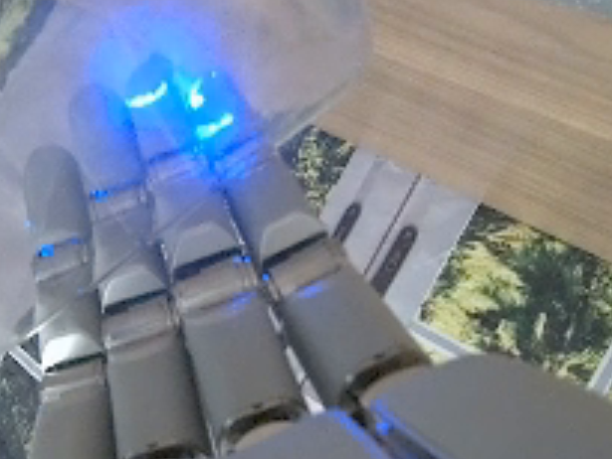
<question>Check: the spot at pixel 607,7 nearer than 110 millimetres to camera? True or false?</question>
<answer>false</answer>
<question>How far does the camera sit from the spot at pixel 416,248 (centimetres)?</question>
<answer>Approximately 52.0 centimetres.</answer>
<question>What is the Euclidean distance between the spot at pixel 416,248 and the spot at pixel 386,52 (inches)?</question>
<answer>~6.9 inches</answer>
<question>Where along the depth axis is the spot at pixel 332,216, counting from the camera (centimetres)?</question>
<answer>That's 54.6 centimetres.</answer>
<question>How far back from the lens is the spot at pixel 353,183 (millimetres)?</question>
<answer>Looks like 550 millimetres.</answer>
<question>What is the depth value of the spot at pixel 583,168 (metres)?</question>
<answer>0.381 metres, roughly.</answer>
